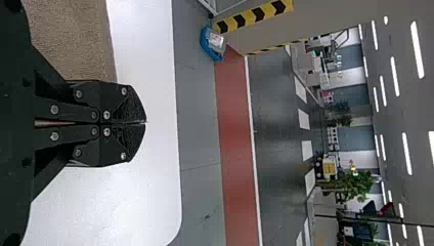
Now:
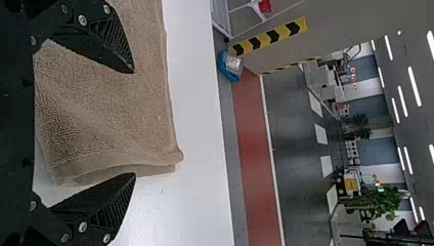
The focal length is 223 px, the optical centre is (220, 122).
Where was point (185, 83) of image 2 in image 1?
[129, 36]
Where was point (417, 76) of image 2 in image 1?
[398, 66]
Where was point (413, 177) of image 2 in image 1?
[385, 163]
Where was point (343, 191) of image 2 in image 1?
[321, 174]
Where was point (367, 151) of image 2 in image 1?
[347, 137]
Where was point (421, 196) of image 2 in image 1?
[390, 180]
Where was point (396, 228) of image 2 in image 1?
[365, 208]
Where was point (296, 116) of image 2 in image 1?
[280, 100]
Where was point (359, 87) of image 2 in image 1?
[344, 75]
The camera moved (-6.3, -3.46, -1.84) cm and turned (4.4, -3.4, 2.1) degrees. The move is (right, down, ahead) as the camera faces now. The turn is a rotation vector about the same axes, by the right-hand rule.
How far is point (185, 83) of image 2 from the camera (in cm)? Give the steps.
In image 1: (129, 36)
Lens distortion: small
Without the rotation = (129, 36) rotated by (-4.4, 3.4, -2.1) degrees = (144, 60)
Parallax in x = 144 − 185 = -41 px
Pixels from centre = 144 − 220 = -76 px
Depth = (focal length × move right − pixels from centre × move ahead) ÷ parallax = (223 × (-6.3) − (-76) × (-1.84)) ÷ (-41) = (-1404.9 − 139.84) ÷ (-41) = -1544.74 ÷ (-41) = 37.7 cm
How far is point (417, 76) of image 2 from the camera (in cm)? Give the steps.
In image 1: (398, 66)
Lens distortion: small
Without the rotation = (398, 66) rotated by (-4.4, 3.4, -2.1) degrees = (415, 75)
Parallax in x = 415 − 417 = -2 px, too small to triangulate
Depth by eye ≈ 621.3 cm
